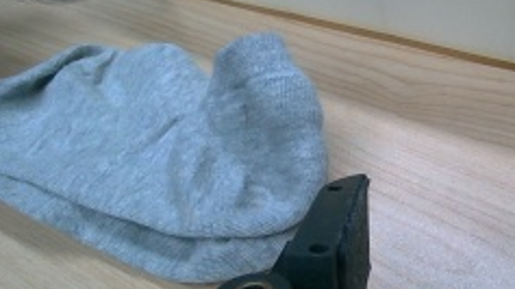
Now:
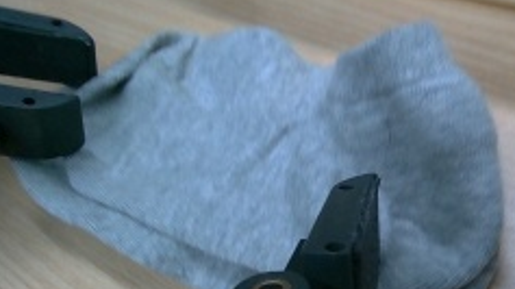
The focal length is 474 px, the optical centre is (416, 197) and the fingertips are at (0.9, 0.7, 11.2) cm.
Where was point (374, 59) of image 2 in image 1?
[232, 59]
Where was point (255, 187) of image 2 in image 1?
[144, 163]
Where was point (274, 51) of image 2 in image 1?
[176, 61]
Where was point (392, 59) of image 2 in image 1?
[244, 58]
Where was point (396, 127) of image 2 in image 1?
[252, 111]
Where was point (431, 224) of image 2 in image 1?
[276, 186]
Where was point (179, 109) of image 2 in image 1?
[90, 105]
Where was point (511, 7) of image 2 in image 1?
[377, 35]
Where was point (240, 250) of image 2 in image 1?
[121, 207]
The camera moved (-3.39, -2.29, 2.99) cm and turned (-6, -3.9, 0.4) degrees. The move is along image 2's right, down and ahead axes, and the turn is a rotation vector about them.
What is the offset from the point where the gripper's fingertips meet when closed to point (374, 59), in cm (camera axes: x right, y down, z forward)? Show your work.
Same point in image 1: (232, 59)
Lens distortion: small
Without the rotation = (232, 59) rotated by (6, 3.9, -0.4) degrees = (261, 9)
Parallax in x = 261 − 374 = -113 px
Pixels from centre = 261 − 416 = -155 px
Depth = (focal length × move right − pixels from centre × move ahead) / parallax = (474 × (-3.39) − (-155) × 2.99) / (-113) = (-1606.86 − (-463.45)) / (-113) = -1143.41 / (-113) = 10.1 cm
Right of the camera = (x − centre x) × depth / focal length = (374 − 416) × 10.1 / 474 = -0.9 cm
Down from the camera = (y − centre y) × depth / focal length = (59 − 197) × 10.1 / 474 = -2.9 cm
Offset = (right, down, depth) − fingertips = (-0.9, -2.9, 10.1) − (0.9, 0.7, 11.2) = (-1.8, -3.6, -1.1) cm
Between the fingers? no
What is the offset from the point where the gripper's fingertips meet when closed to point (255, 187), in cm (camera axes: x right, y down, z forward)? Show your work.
Same point in image 1: (144, 163)
Lens distortion: small
Without the rotation = (144, 163) rotated by (6, 3.9, -0.4) degrees = (182, 116)
Parallax in x = 182 − 255 = -73 px
Pixels from centre = 182 − 416 = -234 px
Depth = (focal length × move right − pixels from centre × move ahead) / parallax = (474 × (-3.39) − (-234) × 2.99) / (-73) = (-1606.86 − (-699.66)) / (-73) = -907.2 / (-73) = 12.4 cm
Right of the camera = (x − centre x) × depth / focal length = (255 − 416) × 12.4 / 474 = -4.2 cm
Down from the camera = (y − centre y) × depth / focal length = (187 − 197) × 12.4 / 474 = -0.3 cm
Offset = (right, down, depth) − fingertips = (-4.2, -0.3, 12.4) − (0.9, 0.7, 11.2) = (-5.1, -1.0, 1.2) cm
Between the fingers? no
